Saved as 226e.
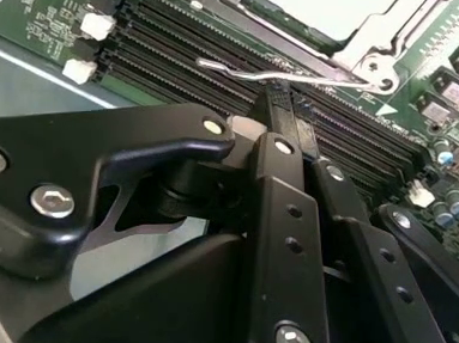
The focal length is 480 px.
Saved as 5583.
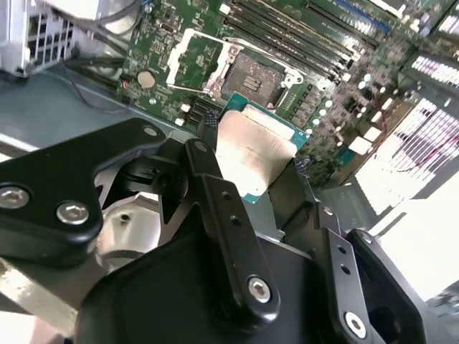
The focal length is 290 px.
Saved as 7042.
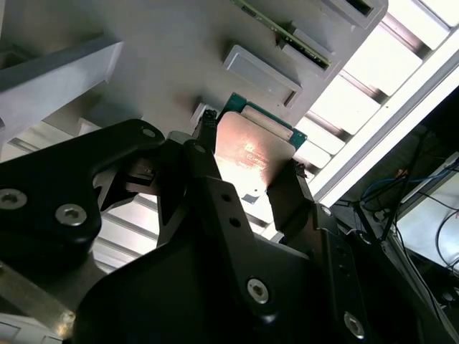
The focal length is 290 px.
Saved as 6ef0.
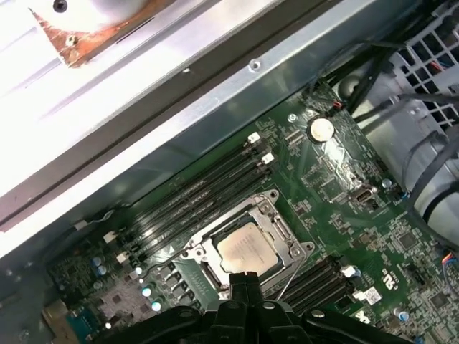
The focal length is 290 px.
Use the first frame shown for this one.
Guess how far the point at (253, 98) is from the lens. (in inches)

Depth: 7.5 inches.

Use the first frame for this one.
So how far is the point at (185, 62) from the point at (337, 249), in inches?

About 4.4 inches, straight-line.

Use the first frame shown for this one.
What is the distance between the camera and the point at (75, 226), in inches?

I'd say 2.8 inches.

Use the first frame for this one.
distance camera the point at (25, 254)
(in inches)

Roughly 2.7 inches from the viewpoint.

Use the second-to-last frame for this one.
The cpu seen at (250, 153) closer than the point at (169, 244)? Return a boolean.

False

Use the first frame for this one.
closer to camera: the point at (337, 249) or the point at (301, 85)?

Closer: the point at (337, 249)

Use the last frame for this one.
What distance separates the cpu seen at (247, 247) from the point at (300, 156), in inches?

Somewhere around 3.6 inches.

